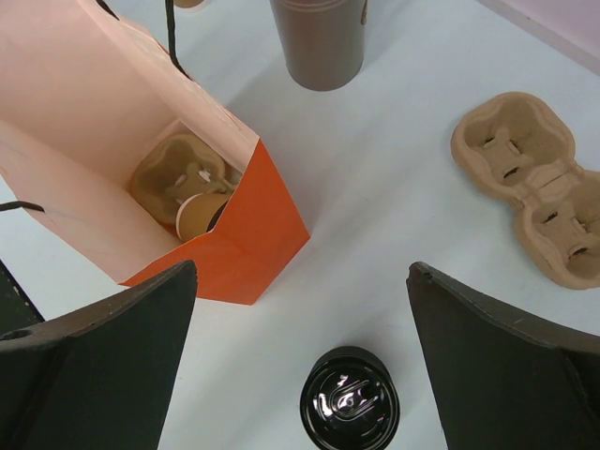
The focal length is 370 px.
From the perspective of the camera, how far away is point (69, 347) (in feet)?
0.230

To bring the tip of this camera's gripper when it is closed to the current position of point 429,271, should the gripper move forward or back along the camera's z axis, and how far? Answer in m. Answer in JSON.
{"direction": "back", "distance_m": 0.022}

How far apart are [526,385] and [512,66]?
512 mm

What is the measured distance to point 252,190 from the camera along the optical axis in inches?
8.16

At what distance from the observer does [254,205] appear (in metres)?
0.220

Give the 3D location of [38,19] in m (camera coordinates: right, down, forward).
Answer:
(-0.195, -0.153, 0.267)

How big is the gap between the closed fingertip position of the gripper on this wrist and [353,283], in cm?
28.7

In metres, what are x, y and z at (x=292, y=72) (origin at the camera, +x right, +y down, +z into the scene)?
(-0.015, -0.205, 0.485)

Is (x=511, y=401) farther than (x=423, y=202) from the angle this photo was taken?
No

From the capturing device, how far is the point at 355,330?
414 millimetres

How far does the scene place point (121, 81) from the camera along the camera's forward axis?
1.155 ft

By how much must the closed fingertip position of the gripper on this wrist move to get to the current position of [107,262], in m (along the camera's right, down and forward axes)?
(-0.104, 0.002, 0.045)

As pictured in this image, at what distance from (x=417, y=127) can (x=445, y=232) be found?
13.8 centimetres

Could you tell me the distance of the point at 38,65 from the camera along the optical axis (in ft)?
0.947

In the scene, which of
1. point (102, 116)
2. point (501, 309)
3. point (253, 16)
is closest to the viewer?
point (501, 309)

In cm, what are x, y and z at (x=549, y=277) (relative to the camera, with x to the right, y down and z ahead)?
(24.4, 5.0, 36.0)

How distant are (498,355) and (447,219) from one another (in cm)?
37.3

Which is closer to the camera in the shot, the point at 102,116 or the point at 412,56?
the point at 102,116

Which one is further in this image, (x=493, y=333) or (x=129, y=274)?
(x=129, y=274)

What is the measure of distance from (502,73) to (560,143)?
0.467ft

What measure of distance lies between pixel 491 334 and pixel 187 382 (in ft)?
1.365

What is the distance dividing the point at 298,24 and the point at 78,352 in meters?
0.396

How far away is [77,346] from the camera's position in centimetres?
7.2

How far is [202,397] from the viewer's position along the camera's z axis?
418 mm

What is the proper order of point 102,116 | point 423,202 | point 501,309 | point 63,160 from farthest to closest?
point 423,202 → point 102,116 → point 63,160 → point 501,309

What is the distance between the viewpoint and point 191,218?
1.188 ft

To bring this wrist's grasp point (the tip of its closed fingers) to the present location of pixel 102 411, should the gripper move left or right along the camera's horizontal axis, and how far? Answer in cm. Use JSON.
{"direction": "left", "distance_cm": 4.4}
